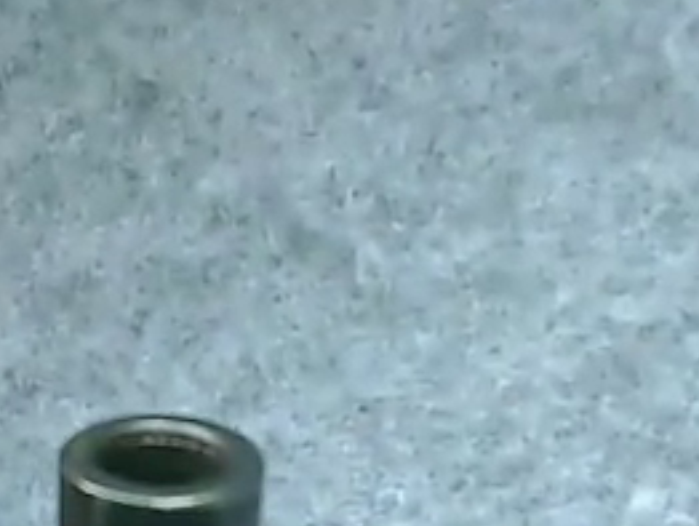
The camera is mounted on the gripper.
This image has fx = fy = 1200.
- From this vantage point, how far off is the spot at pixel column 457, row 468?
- around 18.2 cm
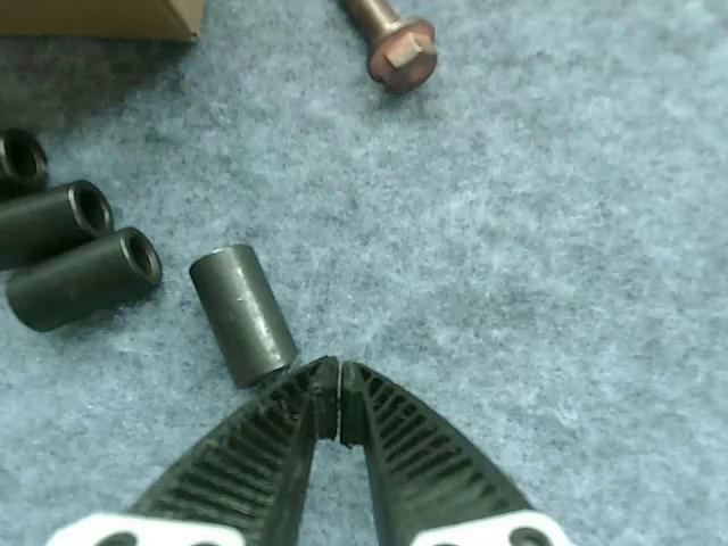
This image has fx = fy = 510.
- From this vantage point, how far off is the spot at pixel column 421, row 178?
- around 14.3 cm
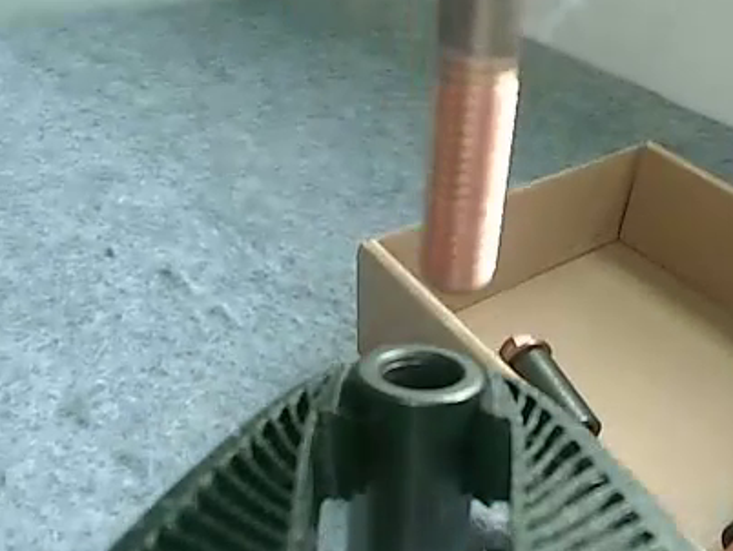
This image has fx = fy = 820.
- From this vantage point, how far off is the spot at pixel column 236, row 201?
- around 39.9 cm
